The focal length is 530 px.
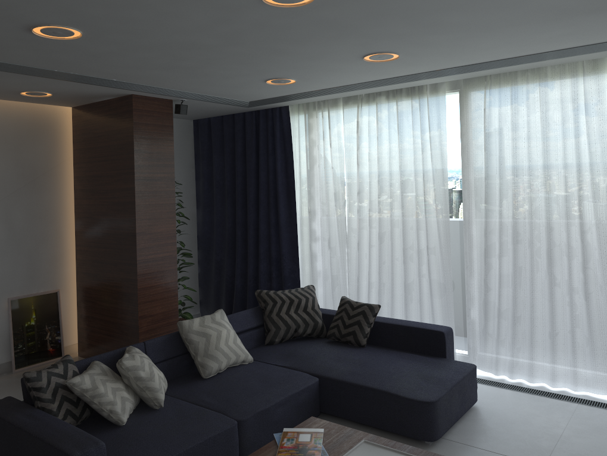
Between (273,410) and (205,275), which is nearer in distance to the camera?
(273,410)

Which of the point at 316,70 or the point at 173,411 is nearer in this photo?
the point at 173,411

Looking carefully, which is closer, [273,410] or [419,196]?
[273,410]

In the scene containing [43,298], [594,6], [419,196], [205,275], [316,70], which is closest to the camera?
[594,6]

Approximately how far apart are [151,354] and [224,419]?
0.86 meters

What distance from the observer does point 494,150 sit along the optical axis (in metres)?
4.43

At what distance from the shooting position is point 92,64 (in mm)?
3543

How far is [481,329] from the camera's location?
4.63 metres

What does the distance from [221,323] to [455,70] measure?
8.83ft

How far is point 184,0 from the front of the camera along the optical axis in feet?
7.84

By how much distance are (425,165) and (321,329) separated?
176 centimetres

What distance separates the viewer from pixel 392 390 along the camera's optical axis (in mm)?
3585

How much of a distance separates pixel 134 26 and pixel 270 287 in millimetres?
3793

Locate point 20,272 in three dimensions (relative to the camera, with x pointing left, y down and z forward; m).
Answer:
(2.73, 0.43, 5.13)

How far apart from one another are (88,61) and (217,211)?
10.3 ft

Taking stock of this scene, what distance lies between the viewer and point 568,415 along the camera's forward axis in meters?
3.83

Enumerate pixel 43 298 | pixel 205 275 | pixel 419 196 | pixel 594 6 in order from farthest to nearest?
pixel 205 275 > pixel 43 298 > pixel 419 196 > pixel 594 6

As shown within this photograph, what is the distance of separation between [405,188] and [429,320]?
4.08 ft

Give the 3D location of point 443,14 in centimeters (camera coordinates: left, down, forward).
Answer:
(-74, -113, 269)

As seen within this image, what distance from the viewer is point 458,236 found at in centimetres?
484

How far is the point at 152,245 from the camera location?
16.2ft

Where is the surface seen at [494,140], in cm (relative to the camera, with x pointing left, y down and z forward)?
(-163, -74, 443)

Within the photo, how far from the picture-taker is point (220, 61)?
356 centimetres
